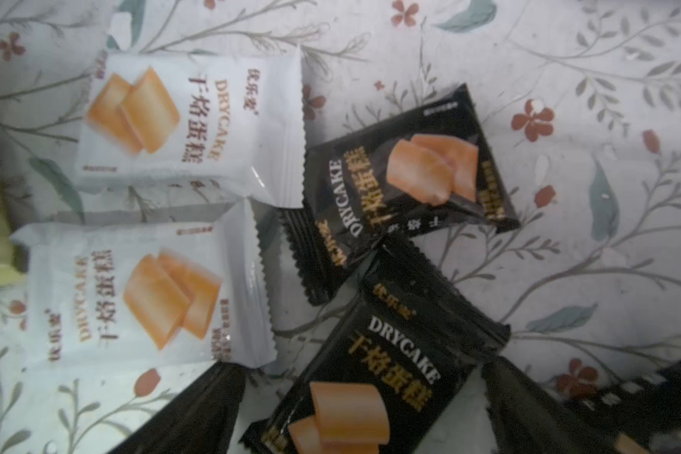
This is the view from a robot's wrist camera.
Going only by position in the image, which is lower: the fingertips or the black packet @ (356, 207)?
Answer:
the fingertips
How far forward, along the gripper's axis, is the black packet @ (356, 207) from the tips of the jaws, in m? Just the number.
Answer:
0.021
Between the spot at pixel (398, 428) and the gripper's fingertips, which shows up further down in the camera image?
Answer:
the spot at pixel (398, 428)
